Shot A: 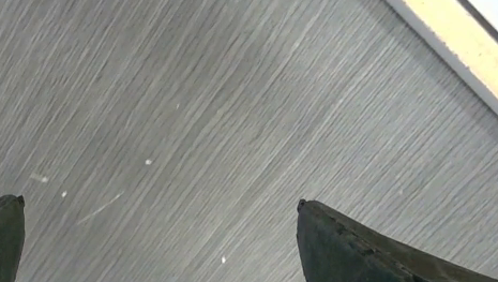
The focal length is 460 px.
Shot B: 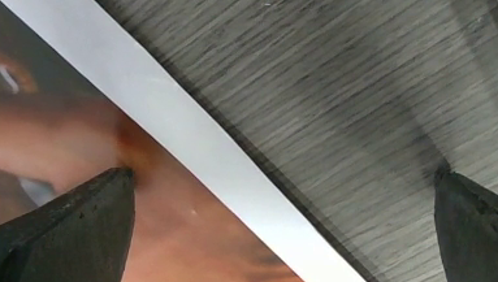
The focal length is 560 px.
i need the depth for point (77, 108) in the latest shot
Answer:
About 0.140 m from the camera.
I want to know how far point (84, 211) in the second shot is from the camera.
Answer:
0.117 m or so.
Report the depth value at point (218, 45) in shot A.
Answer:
About 0.243 m from the camera.
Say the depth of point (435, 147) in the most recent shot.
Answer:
Depth: 0.141 m.
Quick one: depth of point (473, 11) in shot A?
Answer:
It's 0.242 m away.
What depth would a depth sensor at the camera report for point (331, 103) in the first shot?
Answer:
About 0.252 m from the camera.
